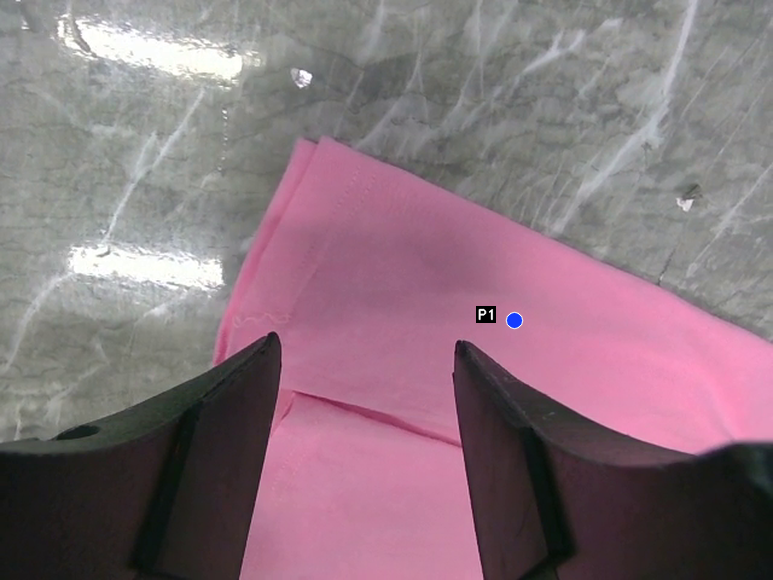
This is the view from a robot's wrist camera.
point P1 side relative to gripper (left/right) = right
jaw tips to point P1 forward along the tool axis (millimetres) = 49
